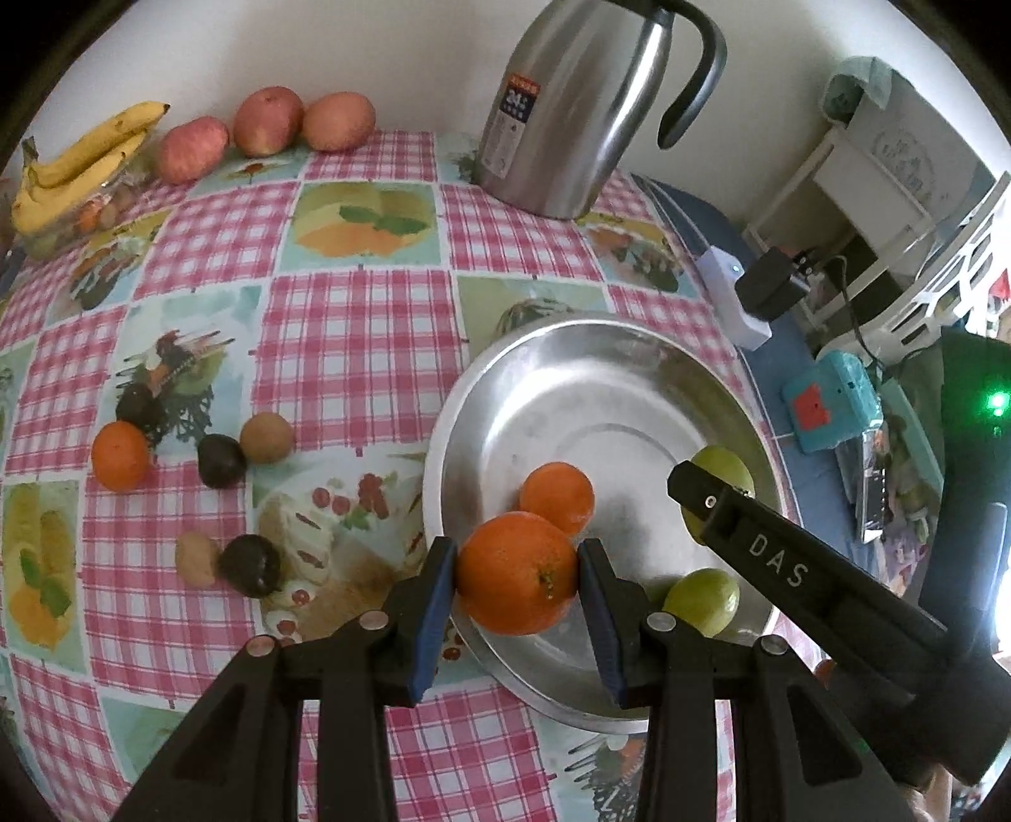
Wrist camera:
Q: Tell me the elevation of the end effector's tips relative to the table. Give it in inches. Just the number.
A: 2.2
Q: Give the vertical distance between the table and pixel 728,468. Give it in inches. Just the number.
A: 2.5
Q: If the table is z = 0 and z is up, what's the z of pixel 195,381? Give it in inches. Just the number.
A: 0.0
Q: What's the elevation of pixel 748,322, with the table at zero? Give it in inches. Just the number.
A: 1.0
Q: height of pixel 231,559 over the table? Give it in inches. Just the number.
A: 0.7
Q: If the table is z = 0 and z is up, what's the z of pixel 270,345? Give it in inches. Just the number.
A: 0.0
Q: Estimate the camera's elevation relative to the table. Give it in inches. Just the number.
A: 7.2
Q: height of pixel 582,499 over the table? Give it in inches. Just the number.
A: 1.2
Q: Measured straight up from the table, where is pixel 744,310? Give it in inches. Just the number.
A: 1.1
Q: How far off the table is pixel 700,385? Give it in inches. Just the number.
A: 0.9
